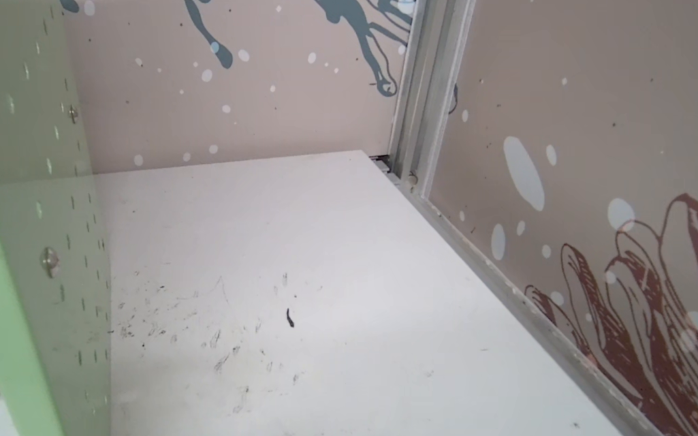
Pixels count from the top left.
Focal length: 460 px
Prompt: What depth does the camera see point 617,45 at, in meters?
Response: 0.338 meters

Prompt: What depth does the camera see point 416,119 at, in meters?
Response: 0.522 meters

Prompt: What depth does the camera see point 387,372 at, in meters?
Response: 0.270 meters

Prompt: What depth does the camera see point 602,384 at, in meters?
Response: 0.356 meters

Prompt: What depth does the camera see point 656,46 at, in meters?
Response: 0.317 meters

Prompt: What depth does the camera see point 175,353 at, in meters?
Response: 0.253 meters

